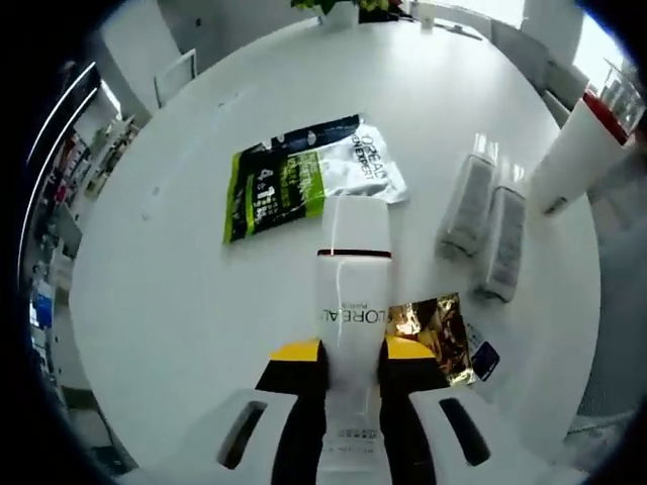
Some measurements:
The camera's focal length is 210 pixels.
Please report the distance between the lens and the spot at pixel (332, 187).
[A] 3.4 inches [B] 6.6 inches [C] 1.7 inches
B
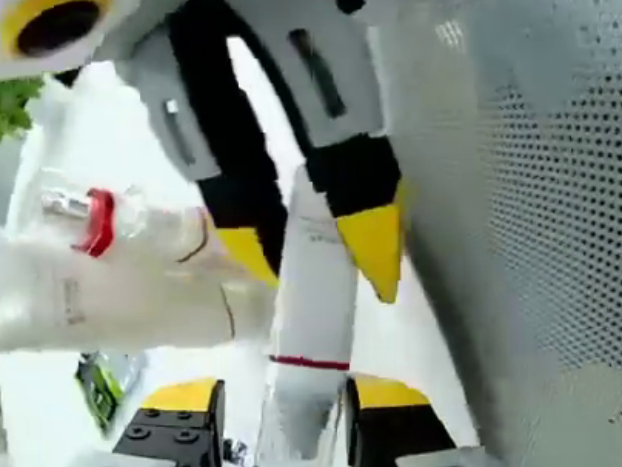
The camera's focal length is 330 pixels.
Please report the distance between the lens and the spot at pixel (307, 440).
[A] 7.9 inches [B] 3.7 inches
B
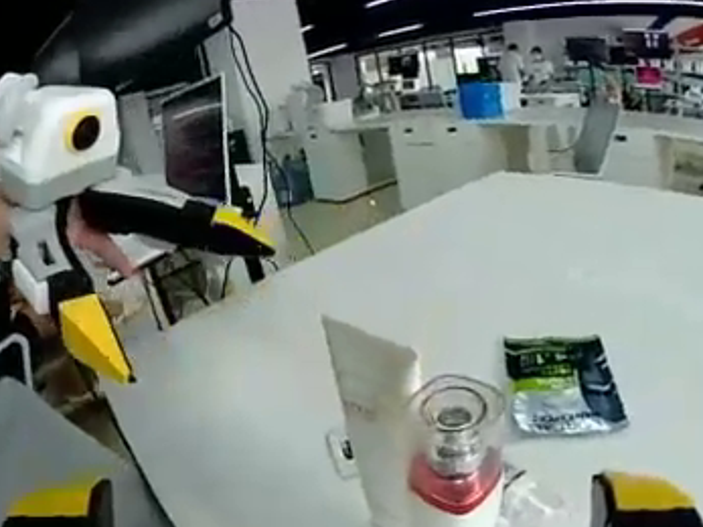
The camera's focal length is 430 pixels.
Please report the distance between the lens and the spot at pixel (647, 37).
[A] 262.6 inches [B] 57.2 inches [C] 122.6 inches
C
